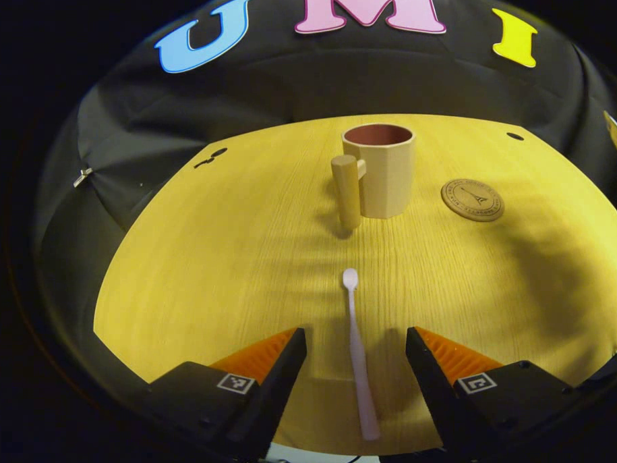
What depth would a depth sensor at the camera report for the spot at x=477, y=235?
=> Approx. 0.184 metres
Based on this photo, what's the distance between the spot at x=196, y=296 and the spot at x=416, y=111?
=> Approx. 0.659 metres
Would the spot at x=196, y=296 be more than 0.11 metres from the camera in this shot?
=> Yes
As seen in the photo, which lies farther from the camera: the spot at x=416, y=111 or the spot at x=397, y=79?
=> The spot at x=416, y=111
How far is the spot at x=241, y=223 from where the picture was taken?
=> Approx. 0.297 metres
